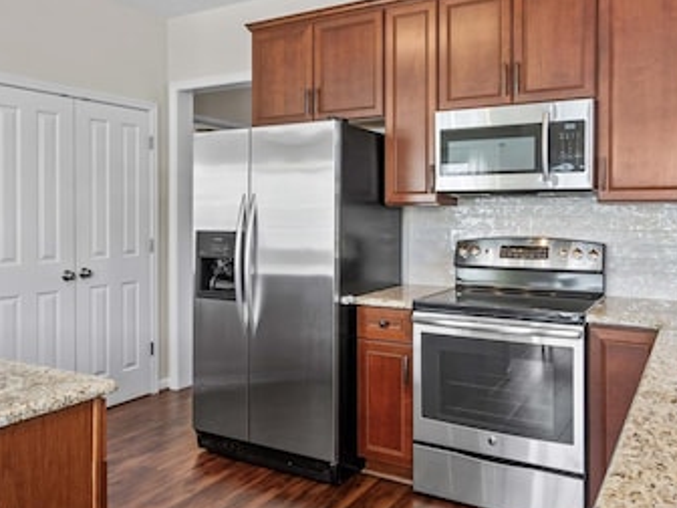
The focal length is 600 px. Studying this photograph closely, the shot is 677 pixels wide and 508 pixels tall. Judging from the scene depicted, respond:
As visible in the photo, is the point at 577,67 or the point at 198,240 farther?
the point at 198,240

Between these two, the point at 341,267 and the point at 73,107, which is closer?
the point at 341,267

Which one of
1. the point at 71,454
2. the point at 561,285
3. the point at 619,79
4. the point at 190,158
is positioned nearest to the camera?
the point at 71,454

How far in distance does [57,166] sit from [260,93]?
4.39ft

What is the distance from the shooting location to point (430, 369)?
2.74 m

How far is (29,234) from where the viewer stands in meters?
3.56

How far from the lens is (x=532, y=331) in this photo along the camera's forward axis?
8.09 ft

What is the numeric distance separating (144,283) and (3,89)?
152cm

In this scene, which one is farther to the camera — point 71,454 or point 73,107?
point 73,107

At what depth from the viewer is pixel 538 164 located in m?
2.66

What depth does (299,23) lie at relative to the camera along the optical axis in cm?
331

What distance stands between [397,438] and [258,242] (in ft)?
3.82

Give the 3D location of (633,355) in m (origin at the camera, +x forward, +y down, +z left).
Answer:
(2.31, 0.38, -1.13)

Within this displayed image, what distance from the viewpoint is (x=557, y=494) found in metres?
2.48

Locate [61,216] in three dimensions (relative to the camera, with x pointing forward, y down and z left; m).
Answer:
(3.72, -0.24, 1.70)

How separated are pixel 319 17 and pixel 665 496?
2947 mm

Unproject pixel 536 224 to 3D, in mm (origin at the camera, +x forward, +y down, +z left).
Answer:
(3055, -156, -1015)

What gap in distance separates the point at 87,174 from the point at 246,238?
4.69 feet

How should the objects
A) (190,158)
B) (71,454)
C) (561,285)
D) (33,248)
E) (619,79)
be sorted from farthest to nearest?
1. (190,158)
2. (33,248)
3. (561,285)
4. (619,79)
5. (71,454)

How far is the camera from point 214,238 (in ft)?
10.6

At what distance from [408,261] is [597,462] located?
1.43m

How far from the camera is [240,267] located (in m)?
3.10

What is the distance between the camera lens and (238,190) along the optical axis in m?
3.14
